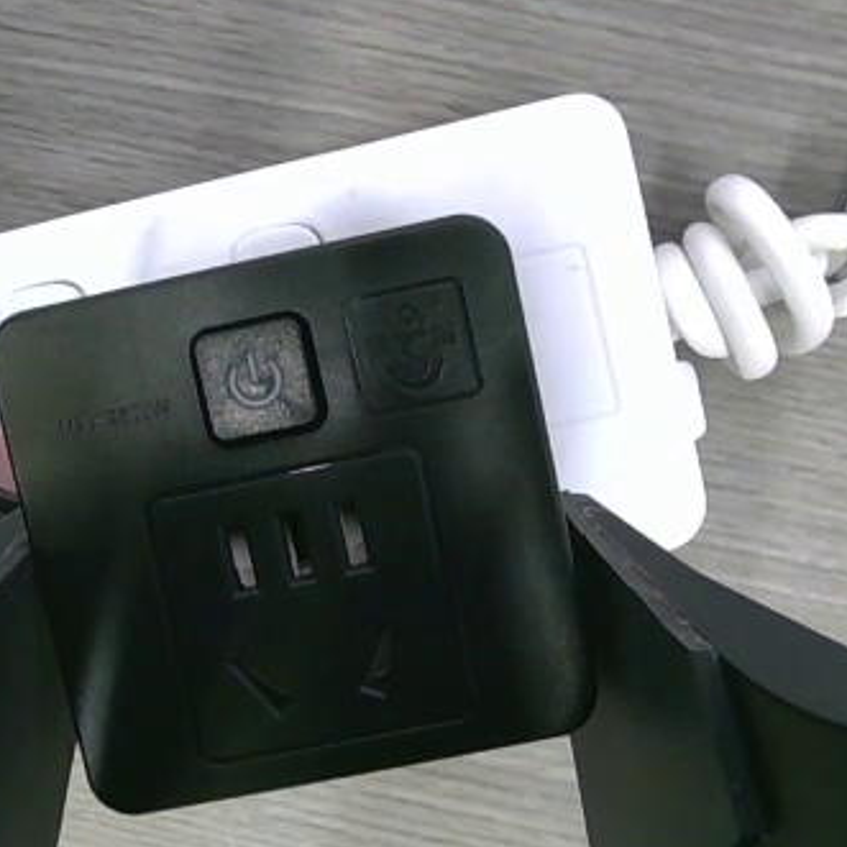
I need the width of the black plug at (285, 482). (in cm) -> 5.8
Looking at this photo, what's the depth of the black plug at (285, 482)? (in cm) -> 10.8
